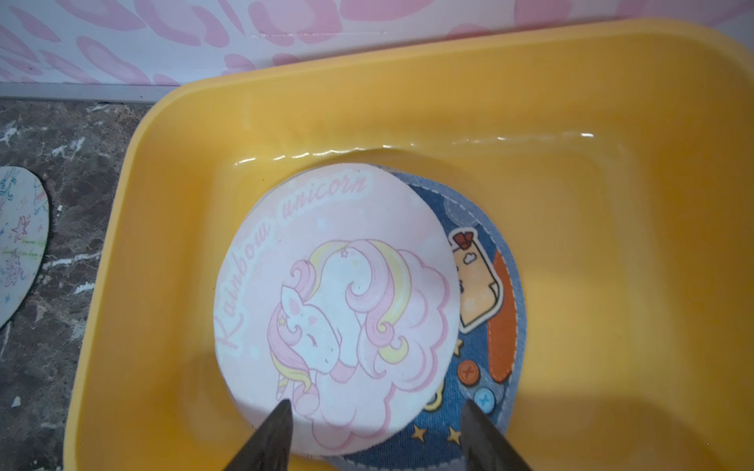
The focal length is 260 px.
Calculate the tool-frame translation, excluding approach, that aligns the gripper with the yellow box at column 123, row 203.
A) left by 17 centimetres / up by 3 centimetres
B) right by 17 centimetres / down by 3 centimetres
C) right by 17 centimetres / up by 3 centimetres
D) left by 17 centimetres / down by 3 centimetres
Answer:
A)
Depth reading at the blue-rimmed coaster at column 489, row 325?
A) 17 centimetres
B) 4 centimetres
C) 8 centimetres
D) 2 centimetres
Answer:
A)
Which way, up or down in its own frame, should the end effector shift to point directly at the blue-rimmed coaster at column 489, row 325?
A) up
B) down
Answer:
B)
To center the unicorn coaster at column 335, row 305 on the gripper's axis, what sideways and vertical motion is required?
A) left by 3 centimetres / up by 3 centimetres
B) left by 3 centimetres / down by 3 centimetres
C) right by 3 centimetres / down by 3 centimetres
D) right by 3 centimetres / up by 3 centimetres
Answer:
B)
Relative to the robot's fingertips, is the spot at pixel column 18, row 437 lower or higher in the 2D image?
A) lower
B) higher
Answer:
A)
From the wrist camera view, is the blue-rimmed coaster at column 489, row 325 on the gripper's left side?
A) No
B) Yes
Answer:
A)
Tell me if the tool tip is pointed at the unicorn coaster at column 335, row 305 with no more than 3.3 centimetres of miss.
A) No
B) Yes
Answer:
A)
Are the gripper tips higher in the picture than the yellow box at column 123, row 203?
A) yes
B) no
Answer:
B)
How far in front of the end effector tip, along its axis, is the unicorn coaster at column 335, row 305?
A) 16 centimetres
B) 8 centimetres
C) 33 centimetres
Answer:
B)
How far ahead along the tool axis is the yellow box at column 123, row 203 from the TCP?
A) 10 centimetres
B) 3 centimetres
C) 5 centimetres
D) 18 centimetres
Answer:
A)
